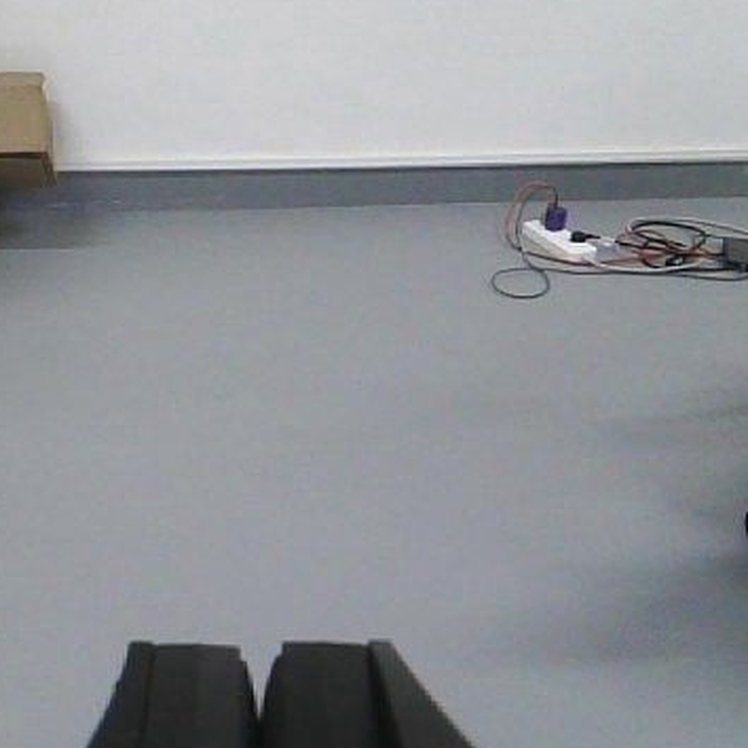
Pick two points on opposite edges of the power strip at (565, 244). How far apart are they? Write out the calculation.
Actual size ~ 18.6 cm
Endpoints: (520, 232), (593, 252)
Size in the image = sqrt((593 - 520)**2 + (252 - 232)**2) = 76 px
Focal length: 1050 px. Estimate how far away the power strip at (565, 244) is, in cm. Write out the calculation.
Depth = focal length * actual size / size in the image = 1050 * 18.6 / 76 = 257.0 cm
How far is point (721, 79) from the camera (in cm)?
272.2
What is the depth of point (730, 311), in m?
2.312
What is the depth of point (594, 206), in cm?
283.5
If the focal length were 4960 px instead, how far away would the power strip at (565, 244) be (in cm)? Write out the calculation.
Depth = focal length * actual size / size in the image = 4960 * 18.6 / 76 = 1213.9 cm
